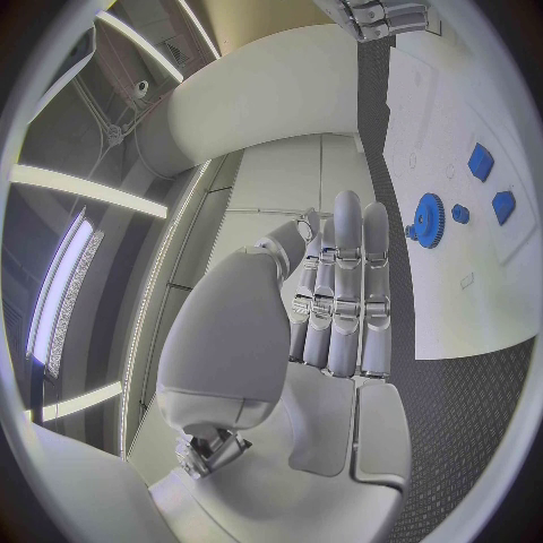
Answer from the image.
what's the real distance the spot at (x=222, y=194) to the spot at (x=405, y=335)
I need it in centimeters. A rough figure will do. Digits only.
226

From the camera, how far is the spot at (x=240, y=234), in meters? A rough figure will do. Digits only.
1.44

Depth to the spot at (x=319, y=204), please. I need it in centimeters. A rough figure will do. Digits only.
134

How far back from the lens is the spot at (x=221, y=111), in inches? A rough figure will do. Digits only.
42

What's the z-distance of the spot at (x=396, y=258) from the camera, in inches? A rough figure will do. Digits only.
11

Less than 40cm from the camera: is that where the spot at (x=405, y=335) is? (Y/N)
Y.

